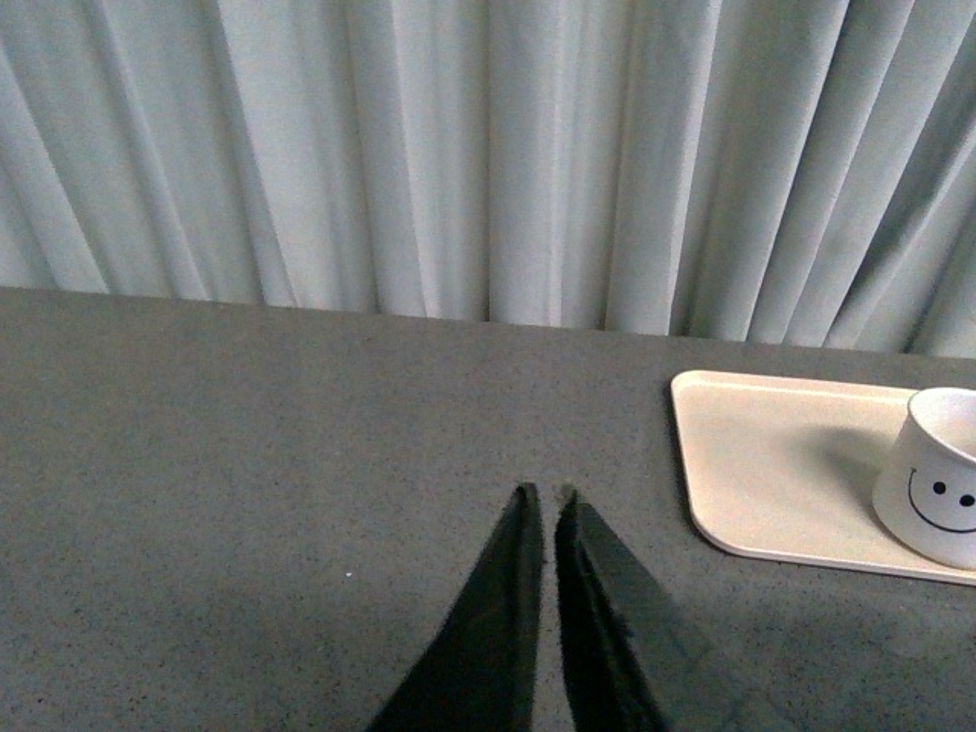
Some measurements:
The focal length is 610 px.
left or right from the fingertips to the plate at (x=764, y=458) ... right
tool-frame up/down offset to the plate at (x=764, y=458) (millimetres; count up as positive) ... -233
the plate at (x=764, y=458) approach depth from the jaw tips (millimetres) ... 312
